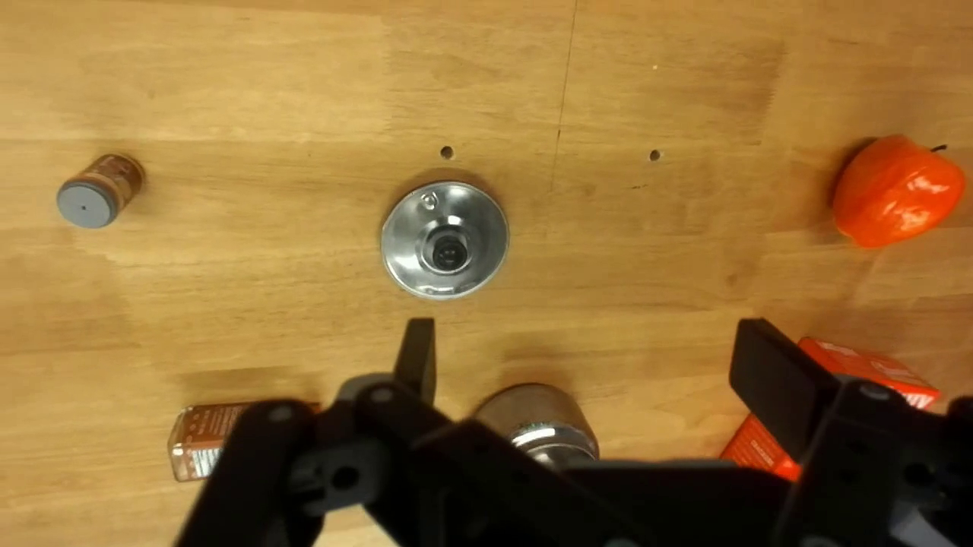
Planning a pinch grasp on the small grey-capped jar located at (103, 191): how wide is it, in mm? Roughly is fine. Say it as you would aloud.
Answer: thirty millimetres
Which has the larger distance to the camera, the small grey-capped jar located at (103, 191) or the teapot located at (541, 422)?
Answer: the teapot
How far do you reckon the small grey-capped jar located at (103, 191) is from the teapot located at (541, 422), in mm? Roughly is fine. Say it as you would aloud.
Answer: three hundred forty-one millimetres
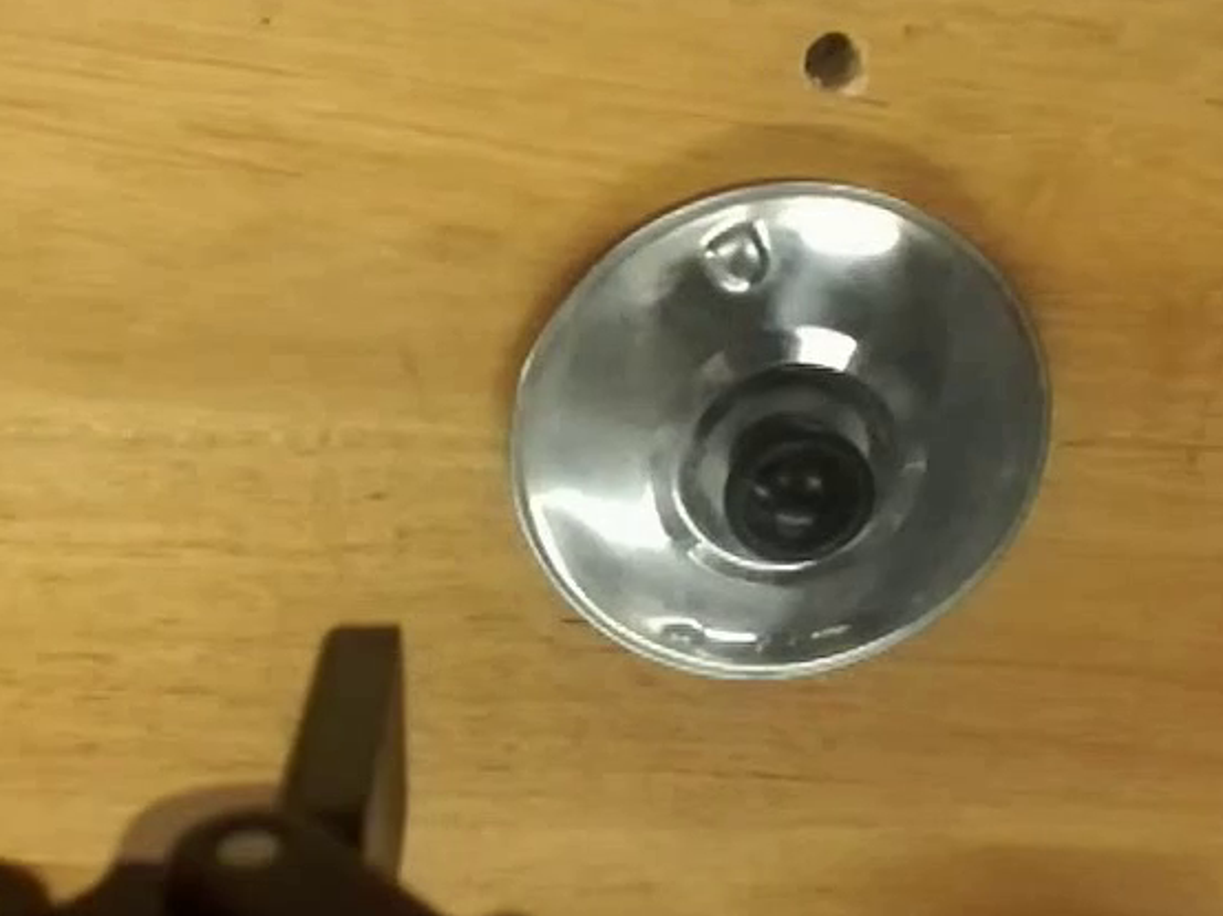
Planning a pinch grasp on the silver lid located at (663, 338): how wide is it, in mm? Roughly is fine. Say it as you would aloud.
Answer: ninety-four millimetres
